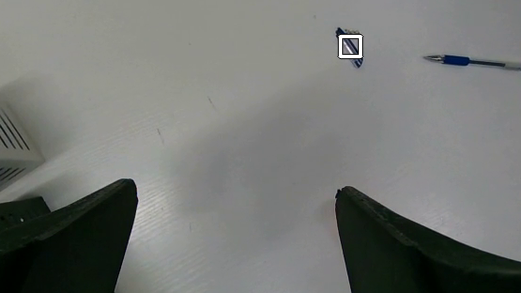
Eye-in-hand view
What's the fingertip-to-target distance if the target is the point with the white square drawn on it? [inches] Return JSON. {"result_in": 12.7}
